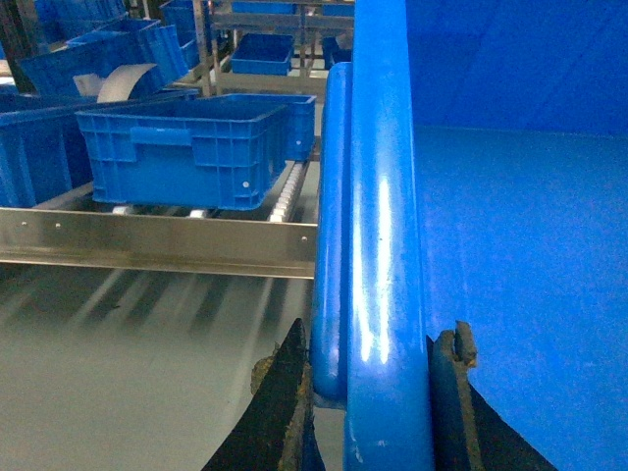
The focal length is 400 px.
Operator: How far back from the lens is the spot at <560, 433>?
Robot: The depth is 20.9 centimeters.
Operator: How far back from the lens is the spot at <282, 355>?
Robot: The depth is 8.4 centimeters.
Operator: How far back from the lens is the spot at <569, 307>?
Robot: The depth is 24.2 centimeters.
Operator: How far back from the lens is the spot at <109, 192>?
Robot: The depth is 77.1 centimeters.
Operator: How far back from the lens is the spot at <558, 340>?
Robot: The depth is 23.2 centimeters.
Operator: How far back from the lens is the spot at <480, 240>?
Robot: The depth is 25.6 centimeters.
